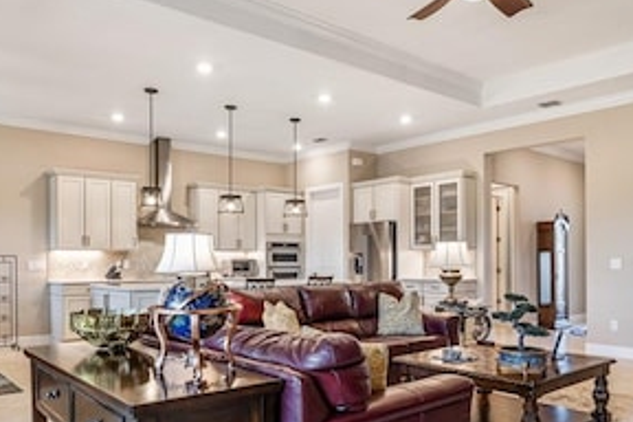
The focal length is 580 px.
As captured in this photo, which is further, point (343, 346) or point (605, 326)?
point (605, 326)

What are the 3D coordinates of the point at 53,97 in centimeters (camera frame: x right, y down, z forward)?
(-289, -121, 664)

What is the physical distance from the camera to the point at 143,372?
186cm

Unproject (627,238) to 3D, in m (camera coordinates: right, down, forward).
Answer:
(3.43, 0.32, 6.22)

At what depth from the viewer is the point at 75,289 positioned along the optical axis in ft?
24.1

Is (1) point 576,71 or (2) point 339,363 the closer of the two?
(2) point 339,363

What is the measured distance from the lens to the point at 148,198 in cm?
814

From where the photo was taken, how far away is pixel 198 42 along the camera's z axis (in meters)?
4.88

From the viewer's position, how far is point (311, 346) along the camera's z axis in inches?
73.3

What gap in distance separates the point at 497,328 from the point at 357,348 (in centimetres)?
641

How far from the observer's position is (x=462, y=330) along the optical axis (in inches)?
218

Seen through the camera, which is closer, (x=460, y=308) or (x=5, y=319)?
(x=460, y=308)

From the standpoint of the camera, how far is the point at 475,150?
7782mm

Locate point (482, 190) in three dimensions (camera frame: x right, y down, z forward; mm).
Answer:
(2234, -245, 7685)

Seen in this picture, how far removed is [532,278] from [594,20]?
16.4ft

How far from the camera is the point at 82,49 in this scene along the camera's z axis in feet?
16.8

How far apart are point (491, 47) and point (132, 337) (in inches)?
181

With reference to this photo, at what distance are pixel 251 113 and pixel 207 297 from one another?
18.1 ft

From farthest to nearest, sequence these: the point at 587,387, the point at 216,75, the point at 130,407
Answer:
the point at 216,75
the point at 587,387
the point at 130,407

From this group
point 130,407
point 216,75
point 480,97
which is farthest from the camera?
point 480,97

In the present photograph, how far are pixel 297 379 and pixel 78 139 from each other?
7.11 metres

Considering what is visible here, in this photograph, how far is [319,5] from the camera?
15.5 ft

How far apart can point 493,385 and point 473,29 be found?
3.24 m
